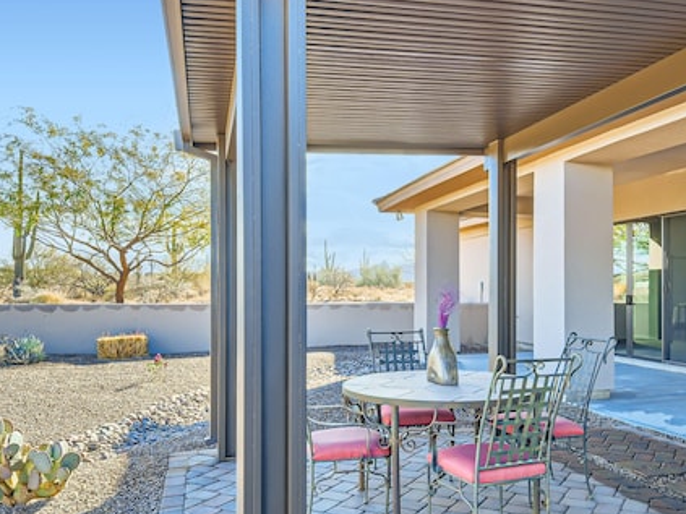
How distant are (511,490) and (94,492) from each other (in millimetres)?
2794

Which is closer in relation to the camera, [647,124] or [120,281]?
[647,124]

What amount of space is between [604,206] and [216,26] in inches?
202

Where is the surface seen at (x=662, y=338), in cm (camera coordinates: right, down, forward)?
(461, 117, 831)

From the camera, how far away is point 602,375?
6.51m

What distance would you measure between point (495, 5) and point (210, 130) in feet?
9.44

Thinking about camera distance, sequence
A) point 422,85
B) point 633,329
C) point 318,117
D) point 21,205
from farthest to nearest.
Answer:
1. point 21,205
2. point 633,329
3. point 318,117
4. point 422,85

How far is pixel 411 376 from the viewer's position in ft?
13.3

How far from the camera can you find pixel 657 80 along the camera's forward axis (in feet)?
11.9

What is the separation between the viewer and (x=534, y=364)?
3126 mm

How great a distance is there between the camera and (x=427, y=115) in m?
4.86

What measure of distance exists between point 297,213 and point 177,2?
1.44 meters

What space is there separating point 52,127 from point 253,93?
46.5ft

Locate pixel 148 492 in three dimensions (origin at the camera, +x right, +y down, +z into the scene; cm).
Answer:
(-129, 158, 417)

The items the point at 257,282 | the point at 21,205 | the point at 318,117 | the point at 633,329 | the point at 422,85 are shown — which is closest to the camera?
the point at 257,282

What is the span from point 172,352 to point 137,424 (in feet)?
17.9

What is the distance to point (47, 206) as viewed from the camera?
14124 mm

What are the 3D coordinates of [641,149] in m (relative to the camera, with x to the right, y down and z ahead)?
(3.14, -1.13, 6.12)

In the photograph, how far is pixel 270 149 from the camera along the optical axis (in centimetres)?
207

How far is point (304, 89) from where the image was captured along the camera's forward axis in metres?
2.08

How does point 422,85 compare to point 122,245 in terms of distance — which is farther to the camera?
point 122,245

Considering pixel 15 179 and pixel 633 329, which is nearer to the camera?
pixel 633 329

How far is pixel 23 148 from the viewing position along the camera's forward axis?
14309 millimetres
